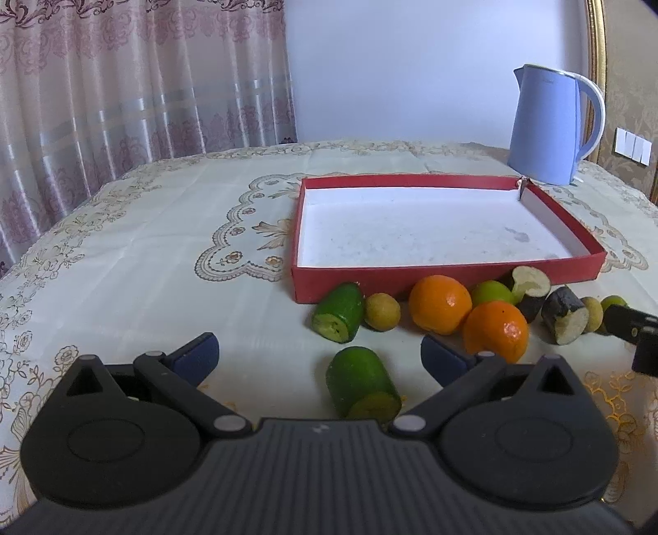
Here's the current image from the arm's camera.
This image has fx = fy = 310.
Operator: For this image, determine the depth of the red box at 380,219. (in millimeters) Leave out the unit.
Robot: 331
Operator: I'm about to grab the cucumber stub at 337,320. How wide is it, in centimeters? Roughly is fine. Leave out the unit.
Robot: 3
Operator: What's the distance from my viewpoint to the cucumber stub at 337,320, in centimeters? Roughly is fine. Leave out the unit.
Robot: 19
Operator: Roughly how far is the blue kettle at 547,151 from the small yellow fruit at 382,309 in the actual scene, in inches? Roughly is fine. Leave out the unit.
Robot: 20
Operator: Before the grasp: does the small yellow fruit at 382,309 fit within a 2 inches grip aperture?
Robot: yes
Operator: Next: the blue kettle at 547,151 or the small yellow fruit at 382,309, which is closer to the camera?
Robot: small yellow fruit
